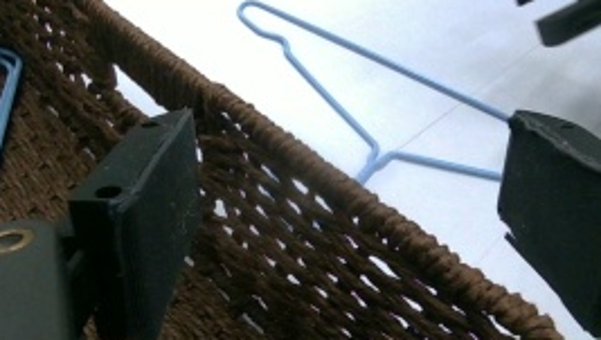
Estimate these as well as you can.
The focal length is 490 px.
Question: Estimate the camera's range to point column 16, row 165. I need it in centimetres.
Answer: approximately 30 centimetres

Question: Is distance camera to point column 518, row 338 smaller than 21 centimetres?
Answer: yes

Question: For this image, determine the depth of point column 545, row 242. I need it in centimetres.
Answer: approximately 10 centimetres

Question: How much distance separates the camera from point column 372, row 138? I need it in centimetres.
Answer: approximately 35 centimetres

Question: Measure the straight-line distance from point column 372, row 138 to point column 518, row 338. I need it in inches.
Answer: approximately 9 inches

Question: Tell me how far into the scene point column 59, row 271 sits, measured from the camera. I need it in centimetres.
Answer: approximately 7 centimetres

